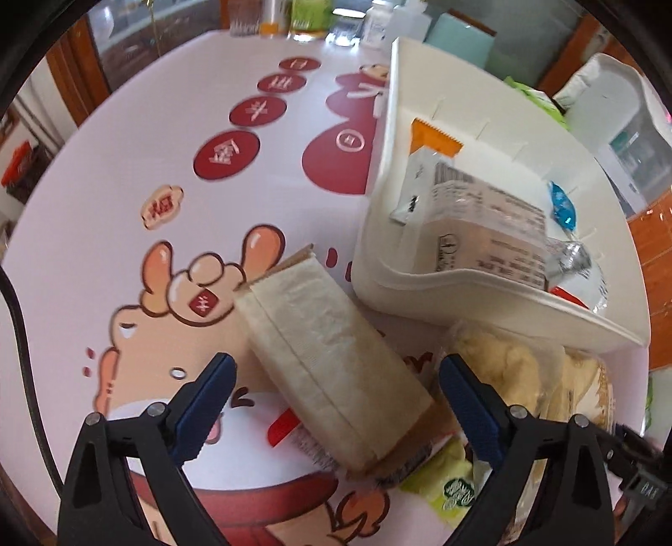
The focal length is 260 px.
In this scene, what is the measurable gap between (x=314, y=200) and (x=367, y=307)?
8.3 cm

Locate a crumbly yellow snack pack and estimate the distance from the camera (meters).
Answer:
[521, 370], 0.112 meters

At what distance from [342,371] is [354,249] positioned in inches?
3.19

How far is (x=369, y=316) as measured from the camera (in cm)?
15.3

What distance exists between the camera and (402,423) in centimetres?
10.8

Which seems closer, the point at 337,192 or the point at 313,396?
the point at 313,396

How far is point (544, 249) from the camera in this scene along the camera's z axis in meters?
0.127

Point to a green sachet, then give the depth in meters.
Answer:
(455, 491), 0.108 meters

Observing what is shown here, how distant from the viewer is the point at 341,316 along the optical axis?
0.132 m

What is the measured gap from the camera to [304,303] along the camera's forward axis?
133 mm

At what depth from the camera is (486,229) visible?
12.5 centimetres

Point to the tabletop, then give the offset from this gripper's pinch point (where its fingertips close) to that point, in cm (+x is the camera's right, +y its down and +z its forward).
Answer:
(126, 167), offset (-19.4, -14.4, 3.3)

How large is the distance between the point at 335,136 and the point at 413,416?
220 mm

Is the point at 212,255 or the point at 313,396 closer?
the point at 313,396

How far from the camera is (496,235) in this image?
12.5 cm

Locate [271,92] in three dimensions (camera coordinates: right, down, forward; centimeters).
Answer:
(-6.9, -20.9, 21.7)

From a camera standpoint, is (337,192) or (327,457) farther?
(337,192)

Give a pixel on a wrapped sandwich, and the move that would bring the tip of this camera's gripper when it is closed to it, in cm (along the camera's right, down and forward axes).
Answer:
[332, 357], offset (-0.1, 0.0, -0.9)

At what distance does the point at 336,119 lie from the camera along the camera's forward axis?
0.211m

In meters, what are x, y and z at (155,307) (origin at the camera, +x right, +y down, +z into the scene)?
(-0.113, 0.014, 0.135)
